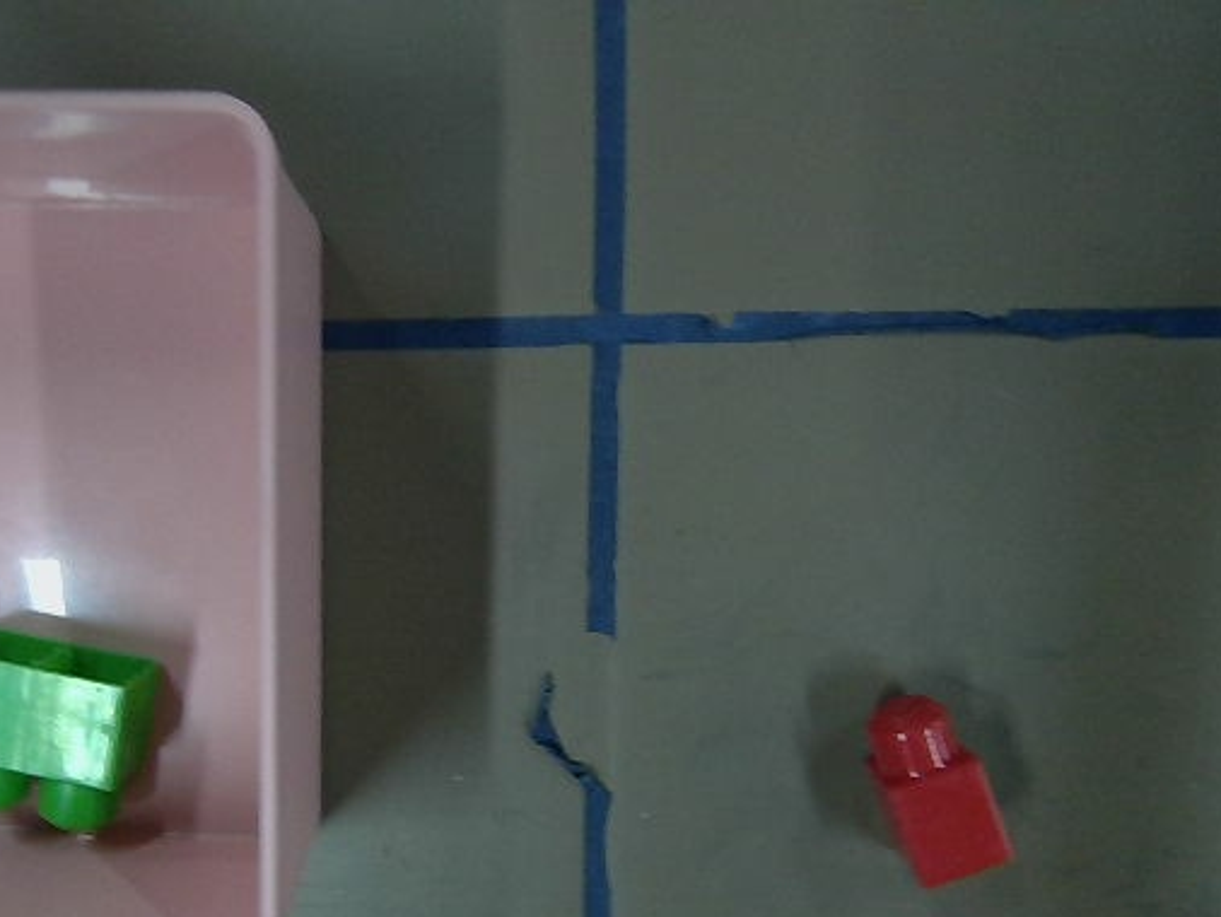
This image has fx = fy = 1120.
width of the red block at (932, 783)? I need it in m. roughly 0.033 meters
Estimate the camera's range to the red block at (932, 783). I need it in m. roughly 0.362 meters
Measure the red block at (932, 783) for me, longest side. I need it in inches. roughly 2.4 inches
